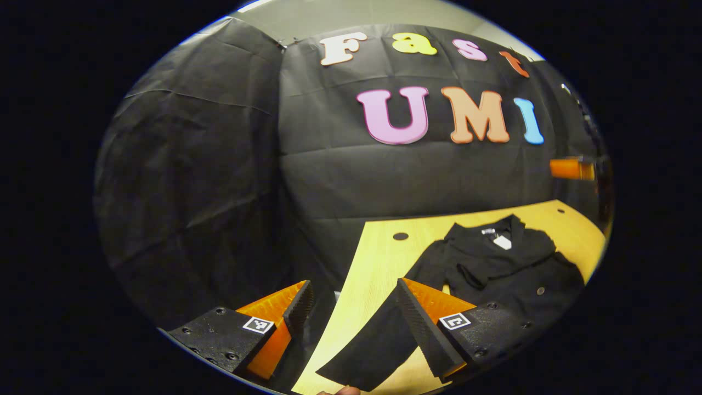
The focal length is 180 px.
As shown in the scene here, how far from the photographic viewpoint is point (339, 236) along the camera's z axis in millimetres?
818

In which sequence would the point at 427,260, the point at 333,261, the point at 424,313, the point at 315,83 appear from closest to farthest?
1. the point at 424,313
2. the point at 427,260
3. the point at 315,83
4. the point at 333,261

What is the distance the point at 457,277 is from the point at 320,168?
2.229 feet

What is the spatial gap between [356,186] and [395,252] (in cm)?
37.9

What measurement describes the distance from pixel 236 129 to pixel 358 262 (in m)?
0.625

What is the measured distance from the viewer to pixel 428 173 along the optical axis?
2.144ft

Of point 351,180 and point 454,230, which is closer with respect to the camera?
point 454,230

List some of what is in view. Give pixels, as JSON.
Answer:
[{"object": "small square black-and-white marker", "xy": [259, 325]}]

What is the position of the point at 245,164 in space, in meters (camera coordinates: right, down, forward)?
(-0.376, -0.141, 0.534)

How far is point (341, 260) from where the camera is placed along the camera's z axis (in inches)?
34.04

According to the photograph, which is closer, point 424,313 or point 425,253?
point 424,313

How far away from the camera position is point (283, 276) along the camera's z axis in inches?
27.04

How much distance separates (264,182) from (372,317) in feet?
2.142

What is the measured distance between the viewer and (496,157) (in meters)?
0.549

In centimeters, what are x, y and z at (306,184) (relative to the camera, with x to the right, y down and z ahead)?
(-20.3, -8.0, 77.8)

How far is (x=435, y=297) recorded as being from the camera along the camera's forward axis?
0.094 meters

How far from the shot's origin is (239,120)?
1.555 feet

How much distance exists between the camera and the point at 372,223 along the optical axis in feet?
2.114
